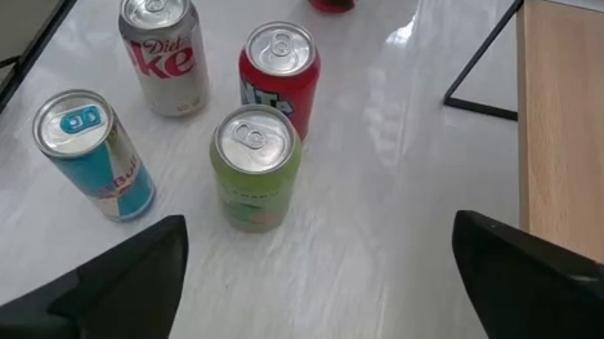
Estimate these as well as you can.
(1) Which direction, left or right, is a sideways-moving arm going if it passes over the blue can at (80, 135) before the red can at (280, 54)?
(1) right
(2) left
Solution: (1)
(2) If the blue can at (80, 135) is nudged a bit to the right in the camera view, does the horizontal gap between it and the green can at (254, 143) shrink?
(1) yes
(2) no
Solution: (1)
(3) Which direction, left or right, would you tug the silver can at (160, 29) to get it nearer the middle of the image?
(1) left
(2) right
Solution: (2)
